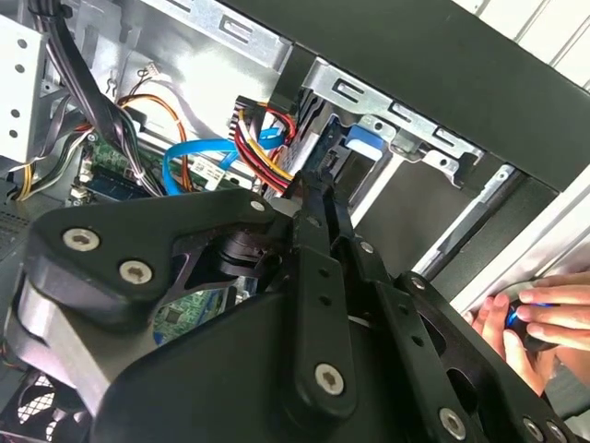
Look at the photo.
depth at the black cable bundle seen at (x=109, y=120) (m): 0.203
